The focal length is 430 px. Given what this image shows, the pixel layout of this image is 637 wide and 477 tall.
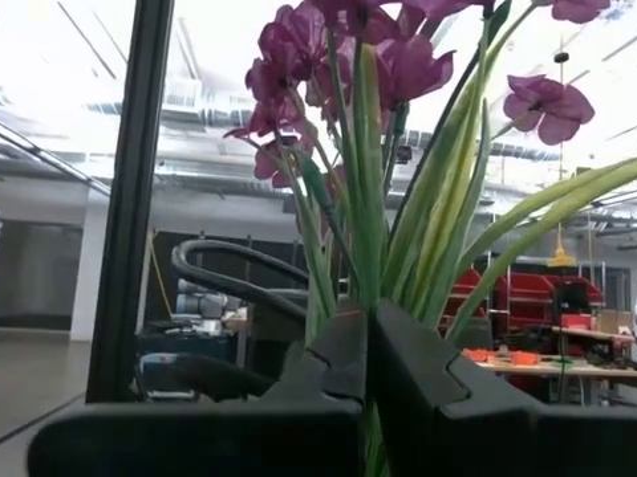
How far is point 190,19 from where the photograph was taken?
125.55 inches

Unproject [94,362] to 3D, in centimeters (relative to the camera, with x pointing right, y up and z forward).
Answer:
(-24.3, -13.5, 46.8)

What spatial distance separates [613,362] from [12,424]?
14.499 feet

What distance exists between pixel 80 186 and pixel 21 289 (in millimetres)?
1352

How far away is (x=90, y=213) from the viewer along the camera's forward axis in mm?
5212

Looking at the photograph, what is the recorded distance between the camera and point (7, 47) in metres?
3.41

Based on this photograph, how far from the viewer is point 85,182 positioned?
5.17m

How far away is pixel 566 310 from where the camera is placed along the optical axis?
4229mm

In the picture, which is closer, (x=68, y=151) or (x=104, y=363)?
(x=104, y=363)

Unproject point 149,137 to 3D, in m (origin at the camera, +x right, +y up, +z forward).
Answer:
(-0.197, 0.119, 0.505)

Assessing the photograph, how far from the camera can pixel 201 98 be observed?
3.93 metres

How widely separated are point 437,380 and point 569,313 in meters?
4.84

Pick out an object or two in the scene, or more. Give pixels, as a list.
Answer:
- blossoms (339,53)

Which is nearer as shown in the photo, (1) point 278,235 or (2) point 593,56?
(2) point 593,56

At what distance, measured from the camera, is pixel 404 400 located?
7.3cm

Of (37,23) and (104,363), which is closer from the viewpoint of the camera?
(104,363)

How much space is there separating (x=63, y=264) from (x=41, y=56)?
8.281 ft

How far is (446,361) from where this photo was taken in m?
0.07
